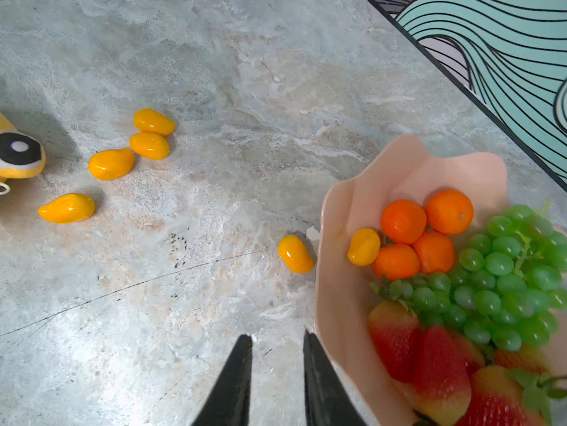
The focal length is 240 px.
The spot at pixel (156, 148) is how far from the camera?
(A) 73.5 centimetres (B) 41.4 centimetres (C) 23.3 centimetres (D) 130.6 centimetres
(C) 23.3 centimetres
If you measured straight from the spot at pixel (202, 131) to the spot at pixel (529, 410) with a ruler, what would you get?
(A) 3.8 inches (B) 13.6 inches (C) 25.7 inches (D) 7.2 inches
(B) 13.6 inches
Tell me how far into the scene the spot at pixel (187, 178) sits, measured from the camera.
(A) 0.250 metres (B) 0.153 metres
(A) 0.250 metres
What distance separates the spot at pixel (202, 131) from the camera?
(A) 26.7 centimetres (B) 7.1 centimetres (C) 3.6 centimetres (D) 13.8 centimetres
(A) 26.7 centimetres
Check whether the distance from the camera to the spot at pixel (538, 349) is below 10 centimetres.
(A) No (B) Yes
(A) No
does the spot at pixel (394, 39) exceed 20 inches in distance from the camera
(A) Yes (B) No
(B) No
